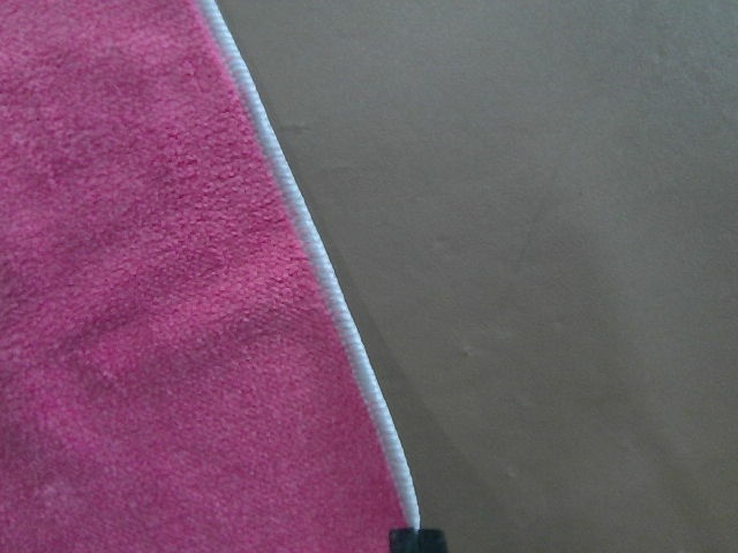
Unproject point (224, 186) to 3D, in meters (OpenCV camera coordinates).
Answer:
(-0.049, -0.030, 0.179)

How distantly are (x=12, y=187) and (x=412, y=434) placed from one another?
0.16 meters

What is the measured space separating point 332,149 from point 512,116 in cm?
6.0

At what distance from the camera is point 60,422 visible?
0.593 ft

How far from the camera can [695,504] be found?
16.5 cm

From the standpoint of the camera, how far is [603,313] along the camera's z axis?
169mm

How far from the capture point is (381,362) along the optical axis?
17.5 cm

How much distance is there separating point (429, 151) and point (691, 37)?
3.54 inches

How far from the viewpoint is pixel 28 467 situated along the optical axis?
0.18 meters

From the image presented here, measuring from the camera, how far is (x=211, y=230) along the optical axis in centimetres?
17.9

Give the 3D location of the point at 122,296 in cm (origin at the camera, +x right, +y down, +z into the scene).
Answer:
(-8.4, 0.7, 18.0)

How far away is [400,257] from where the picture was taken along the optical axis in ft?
0.57

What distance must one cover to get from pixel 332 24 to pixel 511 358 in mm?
125

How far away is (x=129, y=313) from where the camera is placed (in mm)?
180

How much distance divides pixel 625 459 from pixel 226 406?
129 mm

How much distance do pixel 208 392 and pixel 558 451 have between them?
0.378 ft

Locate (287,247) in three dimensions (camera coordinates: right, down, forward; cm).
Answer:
(-2.7, -0.9, 17.7)

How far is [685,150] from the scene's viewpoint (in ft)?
0.55
